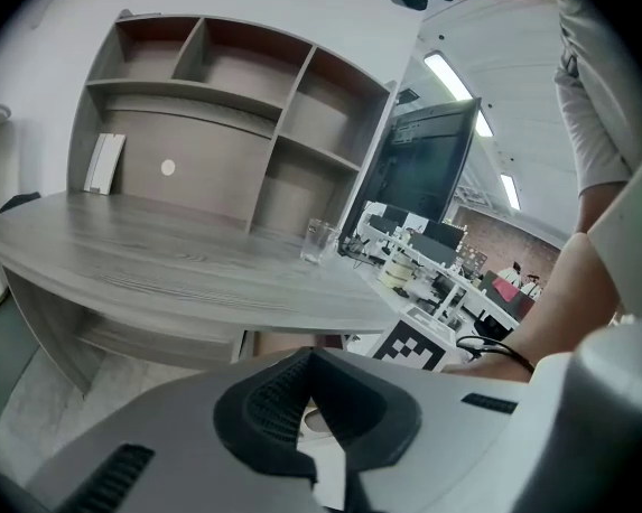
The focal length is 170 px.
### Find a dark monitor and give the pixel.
column 420, row 176

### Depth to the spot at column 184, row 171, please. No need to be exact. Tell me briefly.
That's 41 cm.

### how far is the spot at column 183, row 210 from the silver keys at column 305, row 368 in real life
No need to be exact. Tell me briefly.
I can't see the silver keys here.

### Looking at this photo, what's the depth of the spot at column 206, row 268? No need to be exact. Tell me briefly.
The camera is 23 cm from the spot at column 206, row 268.

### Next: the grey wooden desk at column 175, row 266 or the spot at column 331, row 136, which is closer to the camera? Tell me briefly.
Closer: the grey wooden desk at column 175, row 266

